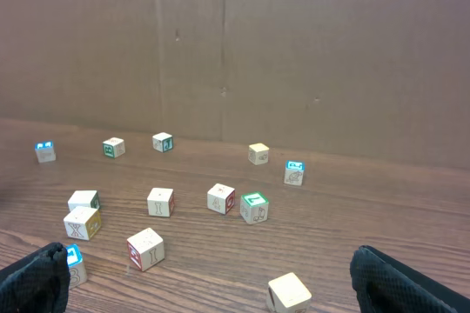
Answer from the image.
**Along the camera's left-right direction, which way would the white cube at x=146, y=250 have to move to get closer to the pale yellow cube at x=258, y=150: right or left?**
Right

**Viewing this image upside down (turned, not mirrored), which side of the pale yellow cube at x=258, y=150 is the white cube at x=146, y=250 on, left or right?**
Right

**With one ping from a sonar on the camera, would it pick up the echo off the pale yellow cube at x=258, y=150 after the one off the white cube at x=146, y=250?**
Yes

